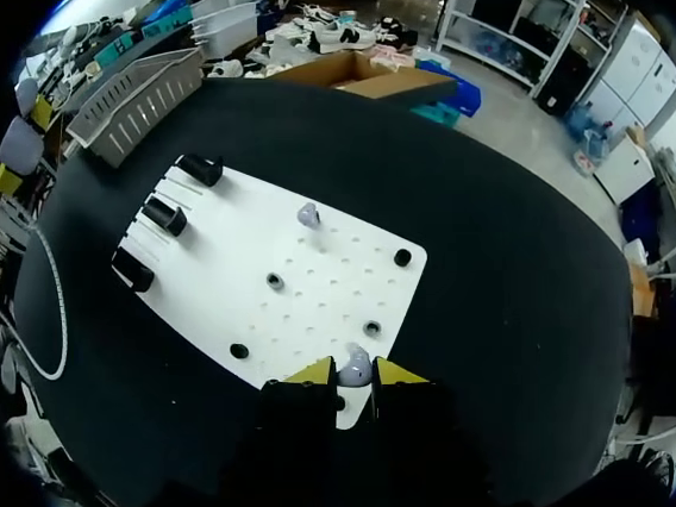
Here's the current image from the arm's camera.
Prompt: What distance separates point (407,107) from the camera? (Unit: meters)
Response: 0.42

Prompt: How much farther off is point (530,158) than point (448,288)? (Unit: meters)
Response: 1.12

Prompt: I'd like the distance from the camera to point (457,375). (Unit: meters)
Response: 0.17

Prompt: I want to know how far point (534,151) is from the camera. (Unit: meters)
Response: 1.35

